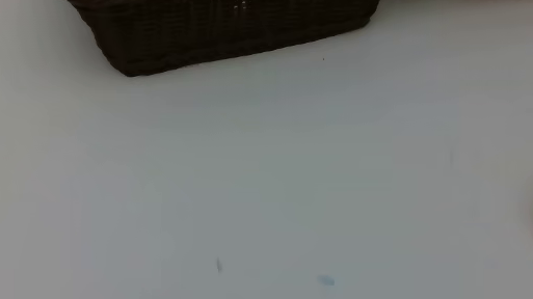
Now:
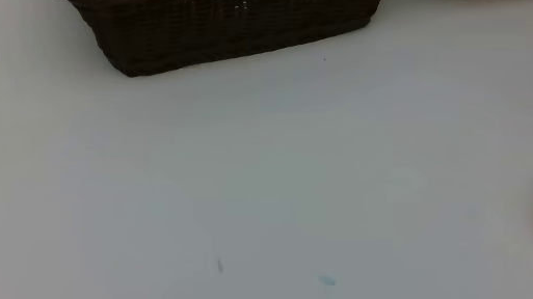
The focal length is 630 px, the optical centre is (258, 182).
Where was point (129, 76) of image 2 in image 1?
[128, 76]
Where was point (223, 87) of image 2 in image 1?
[223, 87]
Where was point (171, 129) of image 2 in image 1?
[171, 129]
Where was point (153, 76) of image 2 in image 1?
[152, 76]
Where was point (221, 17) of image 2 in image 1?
[220, 16]
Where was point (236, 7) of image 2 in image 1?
[235, 7]
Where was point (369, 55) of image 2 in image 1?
[368, 55]
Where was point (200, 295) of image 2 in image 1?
[199, 295]
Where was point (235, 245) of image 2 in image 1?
[234, 245]
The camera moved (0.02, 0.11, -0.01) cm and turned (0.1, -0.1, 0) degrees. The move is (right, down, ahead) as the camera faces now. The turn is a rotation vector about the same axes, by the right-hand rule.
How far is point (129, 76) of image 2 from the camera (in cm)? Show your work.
In image 1: (128, 76)
Lens distortion: small
Without the rotation = (128, 76) rotated by (-0.1, 0.1, 0) degrees = (129, 77)
Shift in y = 77 - 76 = 1 px, too small to triangulate
Estimated depth ≈ 53.4 cm
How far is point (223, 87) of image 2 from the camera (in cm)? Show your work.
In image 1: (223, 87)
Lens distortion: small
Without the rotation = (223, 87) rotated by (-0.1, 0.1, 0) degrees = (224, 88)
Shift in x = 224 - 223 = 1 px, too small to triangulate
Estimated depth ≈ 53.0 cm
